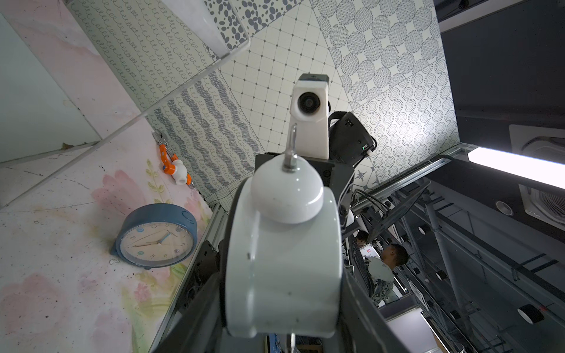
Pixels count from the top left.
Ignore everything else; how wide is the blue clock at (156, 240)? The real-world width of the blue clock at (156, 240) is close to 0.125 m.
